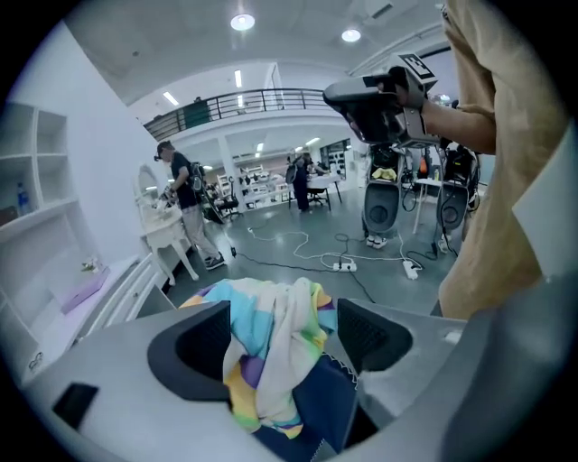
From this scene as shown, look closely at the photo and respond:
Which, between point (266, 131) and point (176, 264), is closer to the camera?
point (176, 264)

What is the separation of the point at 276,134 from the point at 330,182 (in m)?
3.099

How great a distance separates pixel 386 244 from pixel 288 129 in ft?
14.785

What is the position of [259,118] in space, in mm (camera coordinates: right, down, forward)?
(-851, -3304, 3232)

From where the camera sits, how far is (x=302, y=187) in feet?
9.444

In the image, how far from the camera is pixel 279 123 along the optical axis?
3490 mm

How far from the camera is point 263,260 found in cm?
173.8

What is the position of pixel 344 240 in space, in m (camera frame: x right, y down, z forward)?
(0.758, 0.113, 1.782)

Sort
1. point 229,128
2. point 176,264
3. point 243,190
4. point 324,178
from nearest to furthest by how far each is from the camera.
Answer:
point 176,264, point 324,178, point 229,128, point 243,190

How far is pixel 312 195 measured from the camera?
143.03 inches

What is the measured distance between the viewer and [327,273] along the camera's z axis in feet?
4.274

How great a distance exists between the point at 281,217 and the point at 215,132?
10.432 ft

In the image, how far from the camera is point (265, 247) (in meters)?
2.014

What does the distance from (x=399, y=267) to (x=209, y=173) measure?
8.698 meters

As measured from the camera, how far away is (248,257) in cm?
184.5

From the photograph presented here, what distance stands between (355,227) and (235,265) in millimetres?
1864

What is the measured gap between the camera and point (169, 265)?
1.504 m

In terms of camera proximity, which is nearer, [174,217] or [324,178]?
[174,217]

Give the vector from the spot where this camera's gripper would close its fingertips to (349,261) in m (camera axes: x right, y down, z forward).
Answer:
(0.651, 0.261, 1.276)

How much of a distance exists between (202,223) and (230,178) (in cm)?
245.0

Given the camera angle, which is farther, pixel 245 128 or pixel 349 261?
pixel 245 128

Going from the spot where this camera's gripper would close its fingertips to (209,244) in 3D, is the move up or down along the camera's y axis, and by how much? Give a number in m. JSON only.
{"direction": "down", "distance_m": 0.110}

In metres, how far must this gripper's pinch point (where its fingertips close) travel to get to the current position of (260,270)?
1.549

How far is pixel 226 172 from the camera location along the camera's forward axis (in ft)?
11.527

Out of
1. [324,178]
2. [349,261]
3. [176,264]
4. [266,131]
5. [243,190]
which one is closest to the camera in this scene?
[349,261]

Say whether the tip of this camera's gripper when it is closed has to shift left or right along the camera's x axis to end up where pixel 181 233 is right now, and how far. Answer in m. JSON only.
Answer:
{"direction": "left", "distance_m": 1.322}

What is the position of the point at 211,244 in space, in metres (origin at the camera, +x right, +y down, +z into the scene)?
(-1.078, 0.178, 1.751)
